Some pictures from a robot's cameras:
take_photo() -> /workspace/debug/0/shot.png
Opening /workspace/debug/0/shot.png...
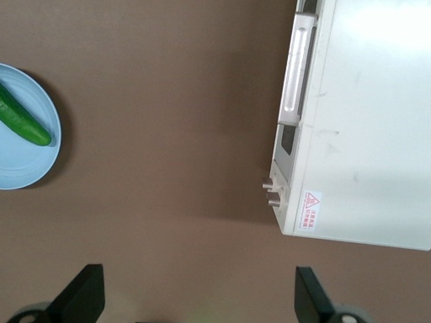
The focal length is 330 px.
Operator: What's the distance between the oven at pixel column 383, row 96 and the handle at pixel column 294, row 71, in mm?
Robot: 108
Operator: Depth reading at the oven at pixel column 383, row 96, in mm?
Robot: 372
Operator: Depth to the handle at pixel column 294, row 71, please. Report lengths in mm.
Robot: 385
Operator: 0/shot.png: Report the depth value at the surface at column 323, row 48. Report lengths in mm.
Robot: 363
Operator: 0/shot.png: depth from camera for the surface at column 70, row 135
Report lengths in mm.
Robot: 602
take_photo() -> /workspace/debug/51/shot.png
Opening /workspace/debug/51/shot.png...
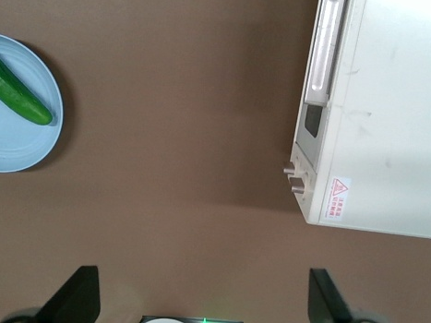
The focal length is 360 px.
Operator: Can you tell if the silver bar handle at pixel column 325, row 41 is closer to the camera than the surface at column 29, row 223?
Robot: yes
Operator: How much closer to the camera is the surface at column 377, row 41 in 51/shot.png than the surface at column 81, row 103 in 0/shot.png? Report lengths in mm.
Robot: 230
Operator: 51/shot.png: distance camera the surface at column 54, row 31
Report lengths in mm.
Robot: 567
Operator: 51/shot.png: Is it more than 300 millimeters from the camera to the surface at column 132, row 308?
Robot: yes
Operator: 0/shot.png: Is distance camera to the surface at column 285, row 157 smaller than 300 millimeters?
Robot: no
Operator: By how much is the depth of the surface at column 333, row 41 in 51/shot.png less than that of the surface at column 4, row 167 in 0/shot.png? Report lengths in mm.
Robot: 237
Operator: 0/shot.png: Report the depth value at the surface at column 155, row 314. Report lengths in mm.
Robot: 694
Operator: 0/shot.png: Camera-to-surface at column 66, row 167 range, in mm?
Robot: 617
